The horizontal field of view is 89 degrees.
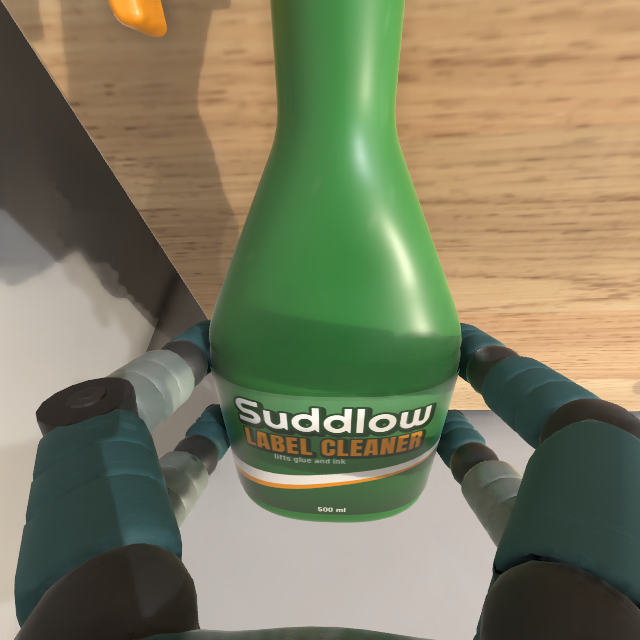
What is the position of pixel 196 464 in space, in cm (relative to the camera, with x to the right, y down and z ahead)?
(-4.0, 4.6, 10.4)

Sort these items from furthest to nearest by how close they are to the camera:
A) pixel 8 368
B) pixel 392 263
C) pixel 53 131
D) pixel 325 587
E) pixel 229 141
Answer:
pixel 53 131
pixel 325 587
pixel 8 368
pixel 229 141
pixel 392 263

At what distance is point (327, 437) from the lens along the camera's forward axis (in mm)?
98

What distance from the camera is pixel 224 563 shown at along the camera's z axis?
0.332 meters

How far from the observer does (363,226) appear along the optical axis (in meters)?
0.072

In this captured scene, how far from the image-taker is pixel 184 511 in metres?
0.095

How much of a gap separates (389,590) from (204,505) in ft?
0.690

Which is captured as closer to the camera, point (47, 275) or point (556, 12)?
point (556, 12)

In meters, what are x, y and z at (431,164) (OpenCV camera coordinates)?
(0.048, -0.066, 0.138)

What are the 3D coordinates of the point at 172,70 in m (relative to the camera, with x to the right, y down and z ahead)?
(-0.052, -0.087, 0.113)

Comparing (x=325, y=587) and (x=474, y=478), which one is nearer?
(x=474, y=478)

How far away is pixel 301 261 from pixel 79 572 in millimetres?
63

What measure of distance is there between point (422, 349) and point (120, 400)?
0.072m

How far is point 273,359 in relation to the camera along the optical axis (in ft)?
0.282

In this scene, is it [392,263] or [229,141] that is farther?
[229,141]

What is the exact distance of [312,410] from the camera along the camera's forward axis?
0.303ft

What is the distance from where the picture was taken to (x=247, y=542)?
0.341 m

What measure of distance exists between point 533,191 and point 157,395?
17.0 centimetres

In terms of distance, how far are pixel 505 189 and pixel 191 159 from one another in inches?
5.51

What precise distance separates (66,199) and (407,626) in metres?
0.549

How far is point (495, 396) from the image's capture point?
0.276 feet

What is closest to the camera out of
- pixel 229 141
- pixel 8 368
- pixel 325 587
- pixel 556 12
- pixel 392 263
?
pixel 392 263

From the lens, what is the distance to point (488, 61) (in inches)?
4.24
